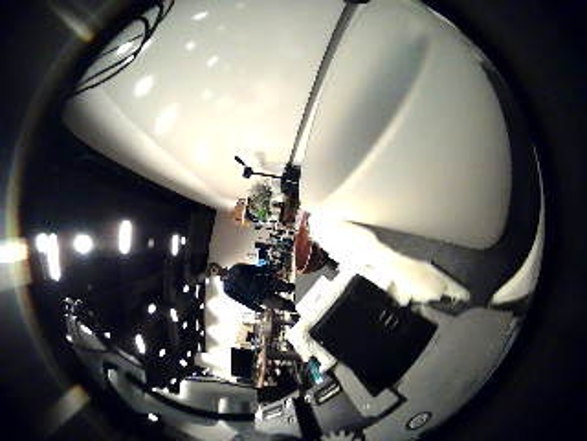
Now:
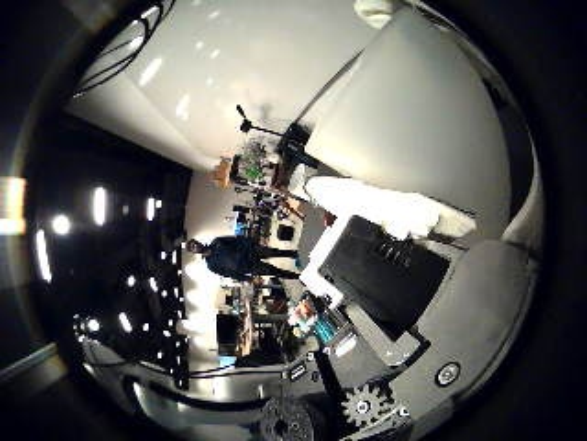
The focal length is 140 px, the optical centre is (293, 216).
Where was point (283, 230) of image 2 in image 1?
hidden
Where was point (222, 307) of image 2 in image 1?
[244, 344]
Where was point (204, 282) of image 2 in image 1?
[226, 317]
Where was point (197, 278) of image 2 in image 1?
[219, 313]
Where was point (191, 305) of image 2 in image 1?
[212, 340]
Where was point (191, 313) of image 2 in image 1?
[211, 347]
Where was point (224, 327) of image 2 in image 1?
[239, 361]
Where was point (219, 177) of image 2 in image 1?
[236, 216]
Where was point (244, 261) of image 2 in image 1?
[259, 297]
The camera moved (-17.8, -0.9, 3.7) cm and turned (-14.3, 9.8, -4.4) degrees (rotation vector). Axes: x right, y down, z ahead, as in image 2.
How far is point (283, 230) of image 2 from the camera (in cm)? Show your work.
Same point in image 1: hidden, so can't triangulate
Depth ≈ 351.0 cm
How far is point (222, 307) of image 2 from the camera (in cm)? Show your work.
Same point in image 1: (244, 344)
Lens distortion: too large to triangulate
Depth ≈ 504.2 cm
